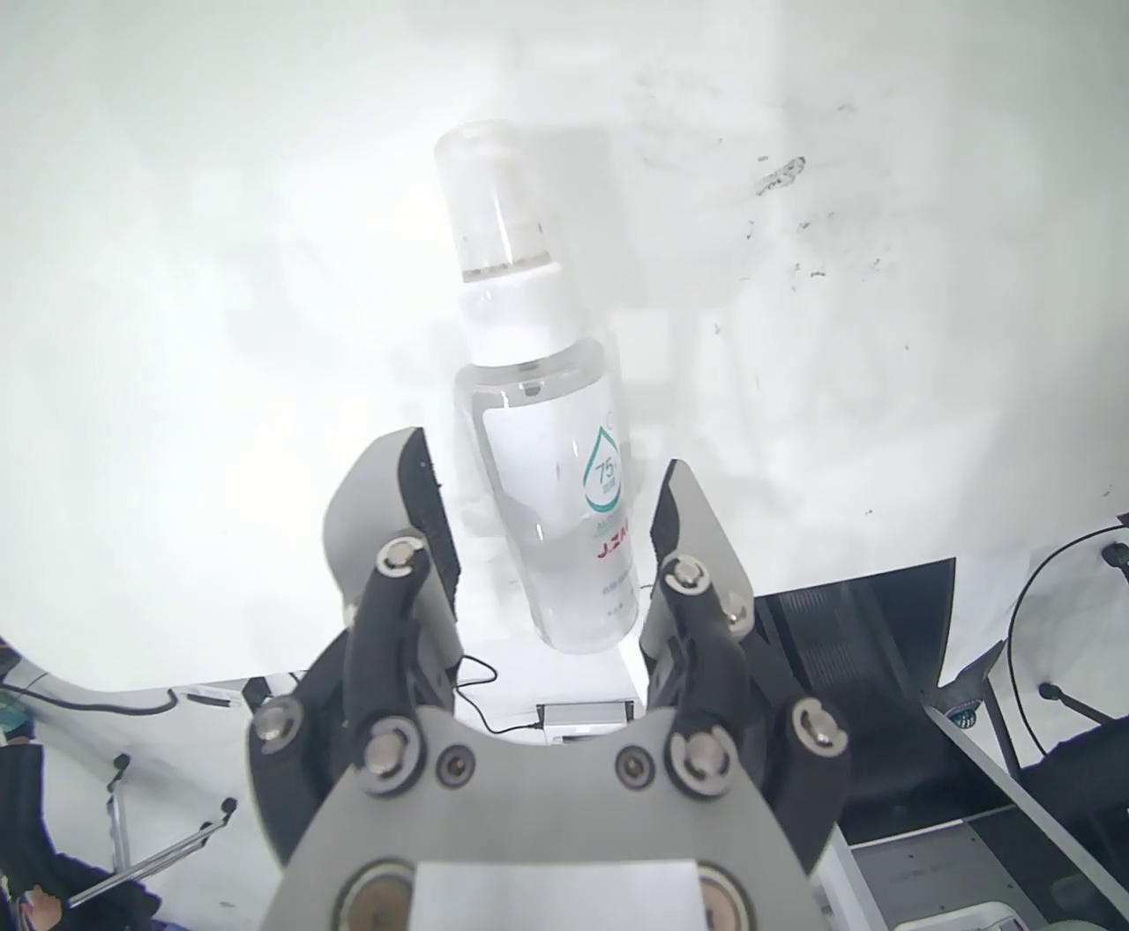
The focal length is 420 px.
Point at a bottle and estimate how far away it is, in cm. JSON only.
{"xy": [534, 386], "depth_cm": 9.6}
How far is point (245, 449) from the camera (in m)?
0.146
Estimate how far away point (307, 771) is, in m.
0.063
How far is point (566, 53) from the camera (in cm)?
9.0
